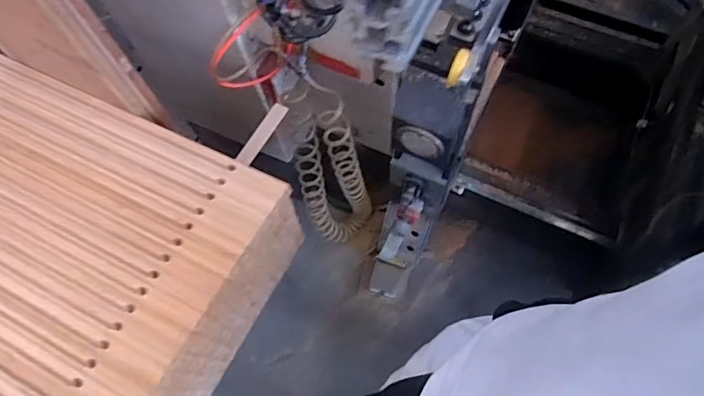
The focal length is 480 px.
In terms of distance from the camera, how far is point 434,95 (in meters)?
0.750

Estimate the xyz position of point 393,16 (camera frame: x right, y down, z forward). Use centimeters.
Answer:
(3.1, -13.6, 36.2)

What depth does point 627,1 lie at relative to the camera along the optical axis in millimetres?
1689

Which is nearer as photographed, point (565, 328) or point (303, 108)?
point (565, 328)

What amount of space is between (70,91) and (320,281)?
94.9 centimetres

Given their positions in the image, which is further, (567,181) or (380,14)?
(567,181)

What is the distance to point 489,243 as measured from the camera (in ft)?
5.001

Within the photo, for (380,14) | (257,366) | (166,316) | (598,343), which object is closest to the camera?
(598,343)

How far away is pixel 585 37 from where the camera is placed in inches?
57.92

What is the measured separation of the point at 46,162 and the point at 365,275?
3.339 ft

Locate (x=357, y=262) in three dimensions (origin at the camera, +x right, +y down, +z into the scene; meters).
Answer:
(0.017, 0.204, 1.538)

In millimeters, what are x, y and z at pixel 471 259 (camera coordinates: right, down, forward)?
(383, 197, 1555)

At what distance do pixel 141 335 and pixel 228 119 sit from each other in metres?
0.797

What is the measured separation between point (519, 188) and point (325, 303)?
670 mm

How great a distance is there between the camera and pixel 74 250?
0.633 metres

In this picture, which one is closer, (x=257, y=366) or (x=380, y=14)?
(x=380, y=14)

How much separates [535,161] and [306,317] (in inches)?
37.31

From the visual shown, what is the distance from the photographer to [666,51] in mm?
1409

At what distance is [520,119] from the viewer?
1671mm

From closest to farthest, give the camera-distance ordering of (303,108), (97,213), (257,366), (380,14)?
(380,14) < (97,213) < (303,108) < (257,366)

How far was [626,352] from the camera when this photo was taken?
22.1cm

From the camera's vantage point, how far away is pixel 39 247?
640 millimetres

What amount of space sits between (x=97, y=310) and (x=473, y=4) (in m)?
0.618
